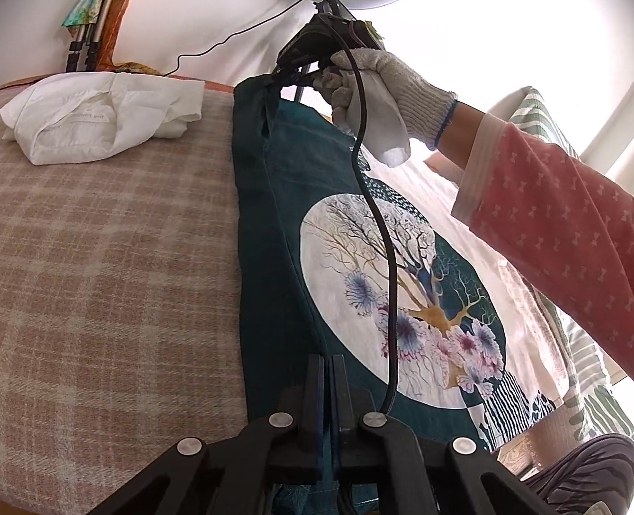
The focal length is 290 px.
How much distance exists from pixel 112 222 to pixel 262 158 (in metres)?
0.161

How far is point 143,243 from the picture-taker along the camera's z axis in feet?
0.595

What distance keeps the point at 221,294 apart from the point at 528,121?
84.8 cm

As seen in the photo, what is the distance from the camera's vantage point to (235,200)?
0.840 ft

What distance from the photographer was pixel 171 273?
178 mm

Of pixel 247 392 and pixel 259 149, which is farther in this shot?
pixel 259 149

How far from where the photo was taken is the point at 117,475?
0.085 m

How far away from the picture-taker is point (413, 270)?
305mm

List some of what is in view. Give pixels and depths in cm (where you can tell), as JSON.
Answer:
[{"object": "teal garment", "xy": [268, 251], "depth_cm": 20.1}, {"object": "cable", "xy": [387, 242]}, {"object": "folded white shirt", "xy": [98, 114], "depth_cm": 21.7}, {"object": "checked table cover", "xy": [79, 265], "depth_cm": 14.6}]

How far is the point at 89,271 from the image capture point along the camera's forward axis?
148mm

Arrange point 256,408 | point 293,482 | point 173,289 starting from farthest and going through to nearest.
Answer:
point 173,289, point 256,408, point 293,482

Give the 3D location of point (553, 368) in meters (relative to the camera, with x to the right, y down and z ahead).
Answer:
(0.409, 0.179, 0.350)

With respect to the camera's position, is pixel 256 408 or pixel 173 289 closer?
pixel 256 408

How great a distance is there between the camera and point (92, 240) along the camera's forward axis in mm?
162

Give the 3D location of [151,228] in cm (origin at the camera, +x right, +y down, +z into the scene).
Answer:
(-12.4, -2.4, 19.3)

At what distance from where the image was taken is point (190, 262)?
0.190 m

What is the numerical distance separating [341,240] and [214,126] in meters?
0.233

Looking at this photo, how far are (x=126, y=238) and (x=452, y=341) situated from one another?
29.8 centimetres
